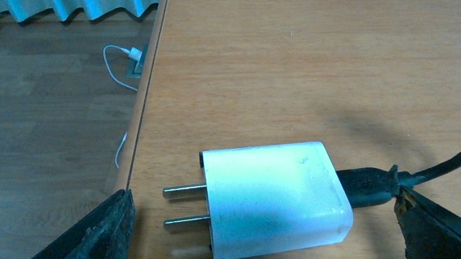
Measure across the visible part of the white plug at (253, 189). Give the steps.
Physical size ≈ 3.8 cm
Opposite edges: (246, 148), (264, 254)
Size in the image = √((264 − 246)² + (254 − 148)²) = 108 px
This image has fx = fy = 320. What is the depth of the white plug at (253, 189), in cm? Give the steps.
Depth = focal length × physical size / size in the image = 320 × 3.8 / 108 = 11.3 cm
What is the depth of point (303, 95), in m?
0.177
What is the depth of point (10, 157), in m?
0.804
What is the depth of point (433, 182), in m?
0.138
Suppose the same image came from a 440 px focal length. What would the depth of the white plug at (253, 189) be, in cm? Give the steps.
Depth = focal length × physical size / size in the image = 440 × 3.8 / 108 = 15.5 cm
